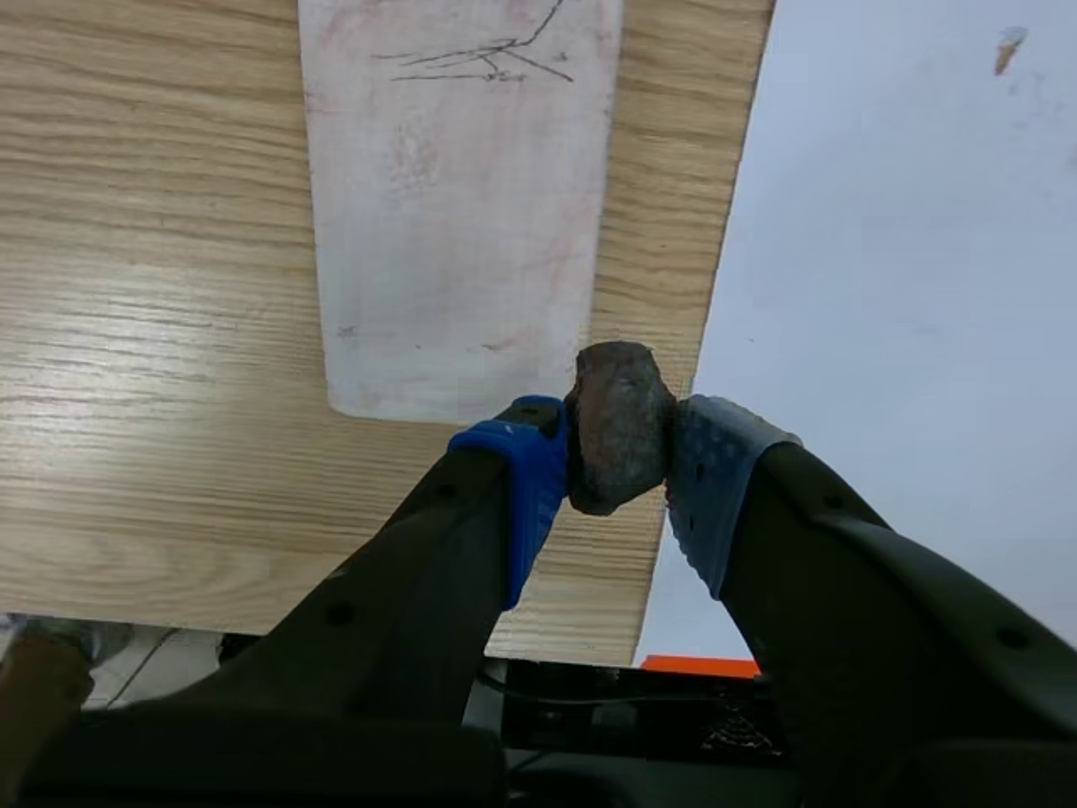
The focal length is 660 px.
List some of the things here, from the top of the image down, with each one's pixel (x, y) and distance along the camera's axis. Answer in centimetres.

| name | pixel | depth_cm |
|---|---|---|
| white rectangular board | [458, 148] | 13.4 |
| white paper sheet | [896, 290] | 16.2 |

